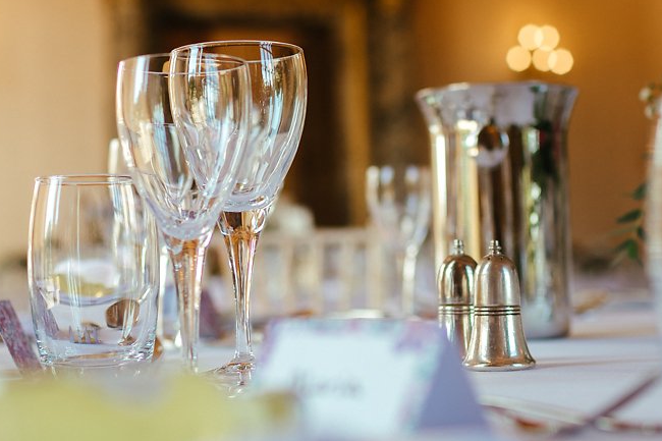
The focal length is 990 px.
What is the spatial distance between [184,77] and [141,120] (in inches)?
2.2

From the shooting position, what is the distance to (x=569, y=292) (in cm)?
99

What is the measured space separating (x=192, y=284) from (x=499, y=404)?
0.77ft

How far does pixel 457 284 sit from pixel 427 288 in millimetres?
558

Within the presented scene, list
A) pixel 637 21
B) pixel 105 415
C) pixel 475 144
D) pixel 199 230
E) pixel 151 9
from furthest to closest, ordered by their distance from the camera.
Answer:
pixel 637 21 → pixel 151 9 → pixel 475 144 → pixel 199 230 → pixel 105 415

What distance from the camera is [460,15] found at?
6.43m

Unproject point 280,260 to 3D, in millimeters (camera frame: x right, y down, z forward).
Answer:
(-125, 98, 2454)

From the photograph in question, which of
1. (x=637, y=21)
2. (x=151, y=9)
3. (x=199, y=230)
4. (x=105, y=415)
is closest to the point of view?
(x=105, y=415)

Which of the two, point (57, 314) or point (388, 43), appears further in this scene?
point (388, 43)

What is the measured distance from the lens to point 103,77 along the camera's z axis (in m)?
5.72

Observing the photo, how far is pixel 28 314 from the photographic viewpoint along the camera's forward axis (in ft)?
4.05

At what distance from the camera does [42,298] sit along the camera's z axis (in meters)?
0.71

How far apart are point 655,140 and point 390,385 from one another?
15 cm

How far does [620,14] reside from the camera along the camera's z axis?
6.89 metres

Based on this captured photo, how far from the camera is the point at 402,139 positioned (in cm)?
570

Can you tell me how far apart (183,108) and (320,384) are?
28 centimetres

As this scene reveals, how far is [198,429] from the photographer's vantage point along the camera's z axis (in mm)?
320

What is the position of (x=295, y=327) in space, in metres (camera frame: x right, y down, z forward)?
(-0.02, 0.05, 0.47)

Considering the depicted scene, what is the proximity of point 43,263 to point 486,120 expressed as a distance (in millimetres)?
461

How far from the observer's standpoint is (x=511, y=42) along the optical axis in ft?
21.6

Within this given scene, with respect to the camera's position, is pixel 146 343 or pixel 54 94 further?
pixel 54 94

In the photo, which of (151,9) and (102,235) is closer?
(102,235)

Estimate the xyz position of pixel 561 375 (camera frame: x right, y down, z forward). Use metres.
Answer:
(0.17, 0.11, 0.72)
